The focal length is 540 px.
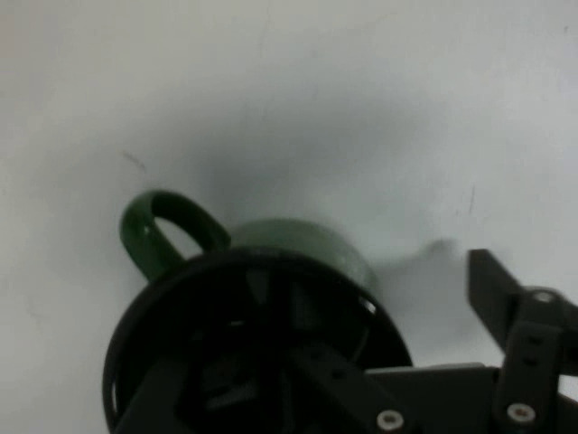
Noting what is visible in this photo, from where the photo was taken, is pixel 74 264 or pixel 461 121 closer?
pixel 461 121

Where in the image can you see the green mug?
[307,249]

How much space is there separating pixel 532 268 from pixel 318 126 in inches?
3.81

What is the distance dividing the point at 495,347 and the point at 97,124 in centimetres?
17.7

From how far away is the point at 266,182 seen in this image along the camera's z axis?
21.0cm

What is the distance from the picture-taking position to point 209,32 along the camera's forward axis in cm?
20.1

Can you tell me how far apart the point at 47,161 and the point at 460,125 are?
0.16 metres

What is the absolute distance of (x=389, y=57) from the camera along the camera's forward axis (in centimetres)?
19.7

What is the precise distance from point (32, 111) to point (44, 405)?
125mm

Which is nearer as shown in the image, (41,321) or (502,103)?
(502,103)

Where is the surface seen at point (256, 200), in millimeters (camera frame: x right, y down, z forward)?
(-13, -6, 211)

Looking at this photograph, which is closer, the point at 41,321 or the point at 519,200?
the point at 519,200

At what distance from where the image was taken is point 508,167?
201 millimetres

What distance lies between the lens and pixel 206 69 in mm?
204

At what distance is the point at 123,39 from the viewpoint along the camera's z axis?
205 mm

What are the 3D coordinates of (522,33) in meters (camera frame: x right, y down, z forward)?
(0.081, -0.064, 0.191)

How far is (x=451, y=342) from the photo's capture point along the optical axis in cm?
21.6

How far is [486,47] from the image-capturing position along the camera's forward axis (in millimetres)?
193
